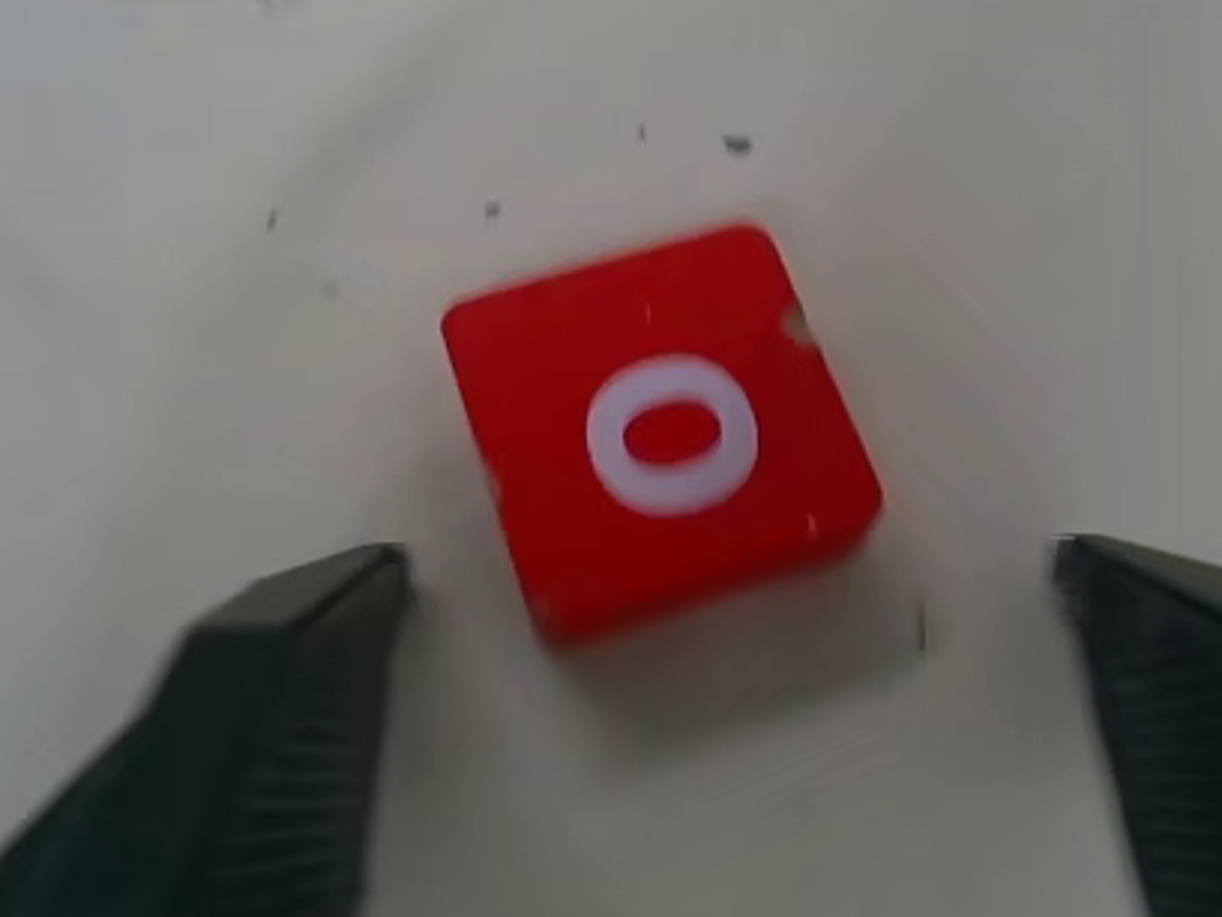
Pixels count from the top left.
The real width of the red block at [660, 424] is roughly 3 centimetres.
